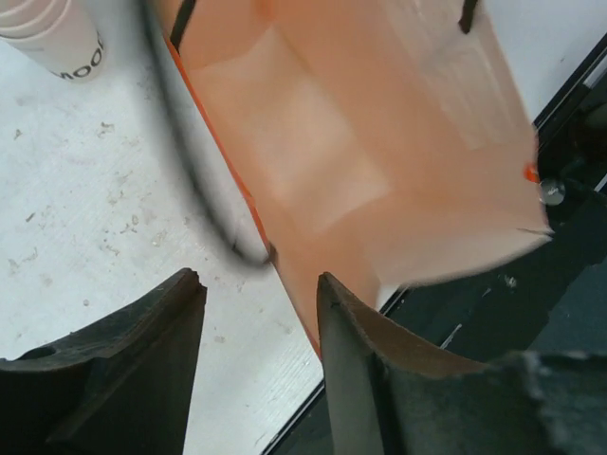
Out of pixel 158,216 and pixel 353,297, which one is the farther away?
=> pixel 158,216
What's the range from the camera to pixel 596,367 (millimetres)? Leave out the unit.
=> 34
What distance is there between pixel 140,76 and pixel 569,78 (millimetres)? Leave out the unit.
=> 476
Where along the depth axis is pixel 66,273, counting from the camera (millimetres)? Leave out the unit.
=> 411
